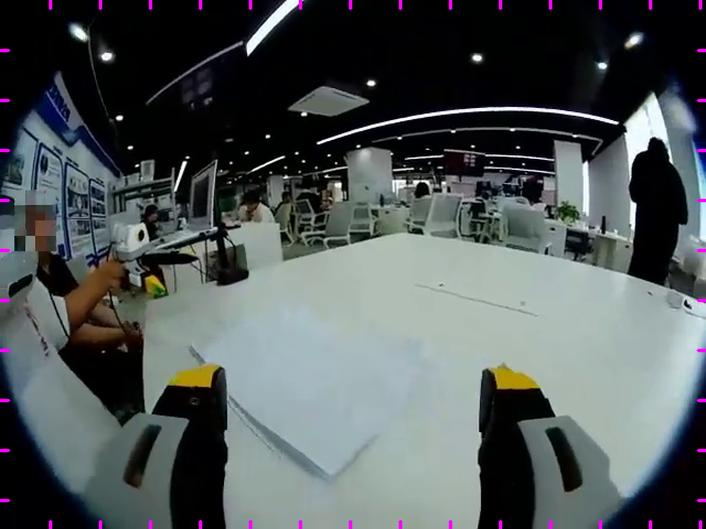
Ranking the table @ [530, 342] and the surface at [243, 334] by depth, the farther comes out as the surface at [243, 334].
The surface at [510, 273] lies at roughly 0.556 m from the camera.
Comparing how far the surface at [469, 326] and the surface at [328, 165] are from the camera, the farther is the surface at [328, 165].
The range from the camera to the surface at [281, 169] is 5.093 m.
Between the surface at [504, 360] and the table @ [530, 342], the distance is 0.073 m.
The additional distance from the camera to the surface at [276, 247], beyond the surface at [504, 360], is 1.986 m.
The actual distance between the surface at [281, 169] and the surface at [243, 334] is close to 5.583 m.
